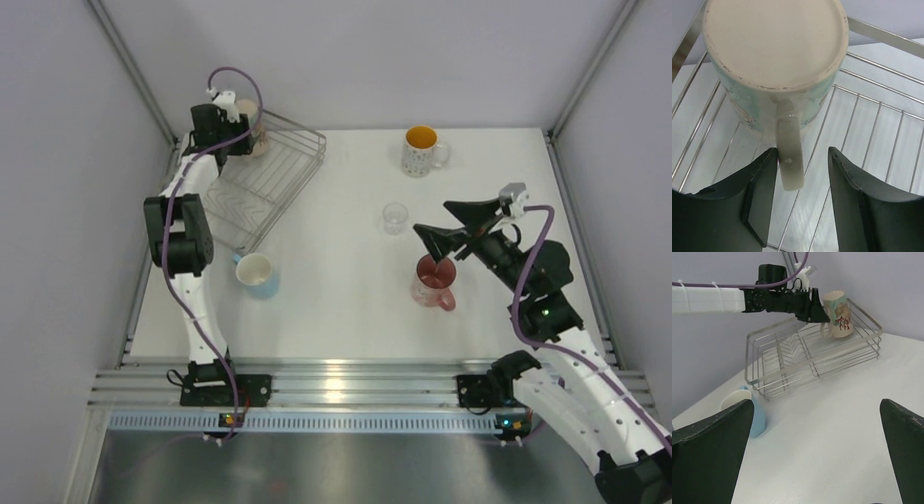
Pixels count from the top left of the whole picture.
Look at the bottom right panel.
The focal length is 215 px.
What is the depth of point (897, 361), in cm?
63.2
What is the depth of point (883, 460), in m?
0.425
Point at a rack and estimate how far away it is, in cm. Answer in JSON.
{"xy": [810, 359], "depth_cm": 62.5}
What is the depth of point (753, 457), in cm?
51.0
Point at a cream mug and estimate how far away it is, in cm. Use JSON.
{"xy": [835, 313], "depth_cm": 69.6}
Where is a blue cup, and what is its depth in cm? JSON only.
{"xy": [758, 418], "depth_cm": 53.2}
